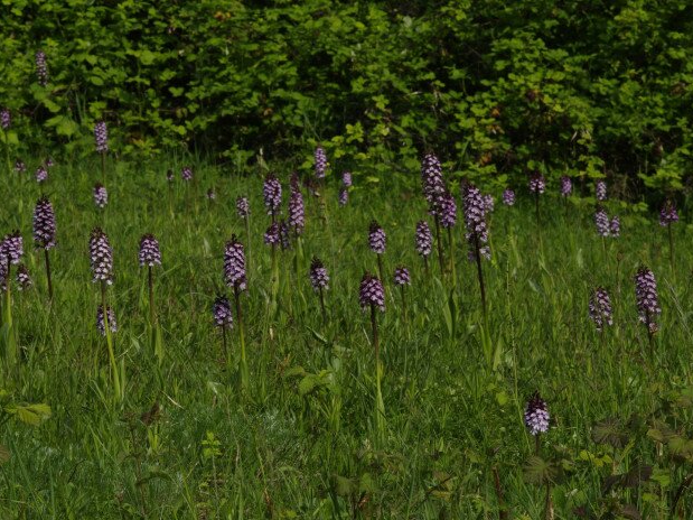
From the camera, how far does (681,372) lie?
415 centimetres

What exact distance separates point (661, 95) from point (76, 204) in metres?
4.82

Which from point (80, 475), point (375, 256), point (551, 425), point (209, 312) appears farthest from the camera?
point (375, 256)

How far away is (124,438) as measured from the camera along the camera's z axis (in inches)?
129

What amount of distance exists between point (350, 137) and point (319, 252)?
2.86 metres

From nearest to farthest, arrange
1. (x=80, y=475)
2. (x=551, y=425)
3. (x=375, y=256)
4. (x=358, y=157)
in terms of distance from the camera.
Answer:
(x=80, y=475), (x=551, y=425), (x=375, y=256), (x=358, y=157)

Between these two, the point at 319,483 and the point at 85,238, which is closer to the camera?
the point at 319,483

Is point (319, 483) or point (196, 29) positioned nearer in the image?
point (319, 483)

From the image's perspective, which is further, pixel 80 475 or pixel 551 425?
pixel 551 425

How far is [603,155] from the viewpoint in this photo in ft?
29.3

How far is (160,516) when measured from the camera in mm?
2604

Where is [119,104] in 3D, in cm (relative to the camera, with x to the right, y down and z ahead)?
(-217, -148, 969)

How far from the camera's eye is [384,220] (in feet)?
24.0

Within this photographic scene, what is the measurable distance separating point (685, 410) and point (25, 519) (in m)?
2.10

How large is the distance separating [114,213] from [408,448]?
3.95 metres

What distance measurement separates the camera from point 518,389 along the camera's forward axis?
3902 millimetres

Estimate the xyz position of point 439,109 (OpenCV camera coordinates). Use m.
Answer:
(0.83, -1.35, 9.16)

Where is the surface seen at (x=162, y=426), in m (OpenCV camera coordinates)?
(-0.60, 0.55, 3.34)

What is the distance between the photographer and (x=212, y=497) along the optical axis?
9.50 ft

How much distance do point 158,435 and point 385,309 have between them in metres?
1.55

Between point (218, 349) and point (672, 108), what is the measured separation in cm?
565

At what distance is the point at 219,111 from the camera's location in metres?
9.19

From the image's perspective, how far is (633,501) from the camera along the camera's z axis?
9.33 ft
